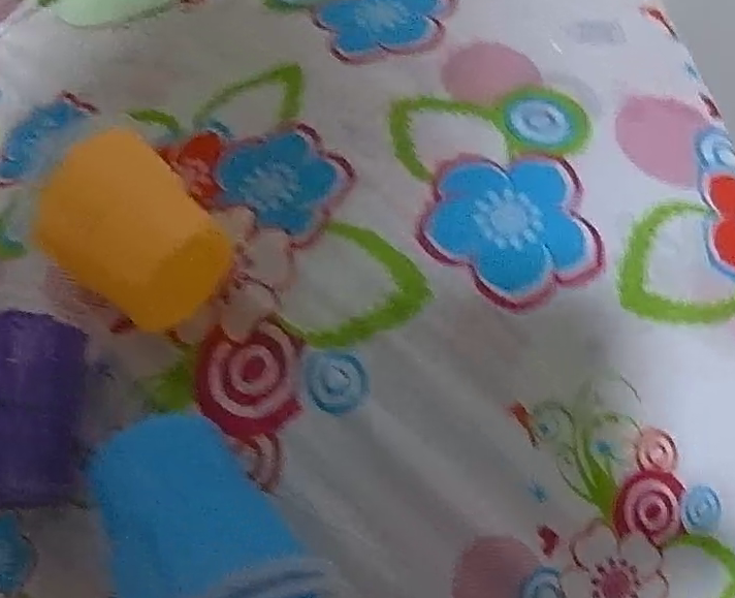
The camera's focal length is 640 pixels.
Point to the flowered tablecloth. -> [613, 364]
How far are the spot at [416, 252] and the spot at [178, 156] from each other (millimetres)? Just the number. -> 148
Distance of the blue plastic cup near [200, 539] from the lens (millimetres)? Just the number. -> 171
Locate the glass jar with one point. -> no glass jar in view
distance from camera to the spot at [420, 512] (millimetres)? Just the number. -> 224
